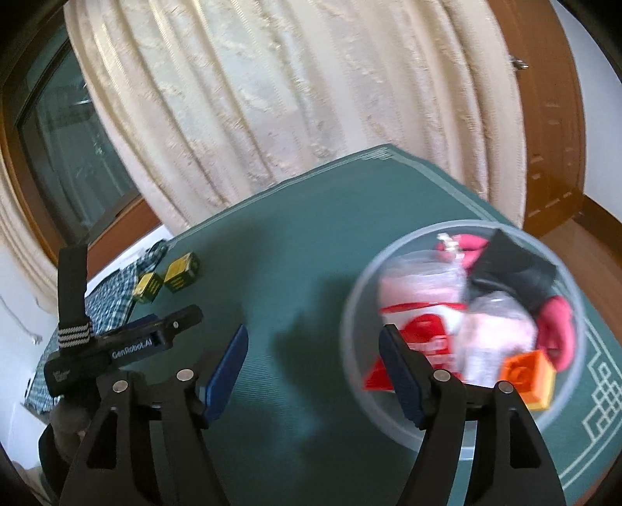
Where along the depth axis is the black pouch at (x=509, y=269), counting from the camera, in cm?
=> 14.4
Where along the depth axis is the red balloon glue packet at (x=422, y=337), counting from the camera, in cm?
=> 14.0
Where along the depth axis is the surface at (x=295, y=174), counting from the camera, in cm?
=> 64.1
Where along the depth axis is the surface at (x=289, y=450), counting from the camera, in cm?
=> 15.5
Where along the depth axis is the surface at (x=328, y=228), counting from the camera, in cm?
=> 37.9
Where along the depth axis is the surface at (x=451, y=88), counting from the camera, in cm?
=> 42.4
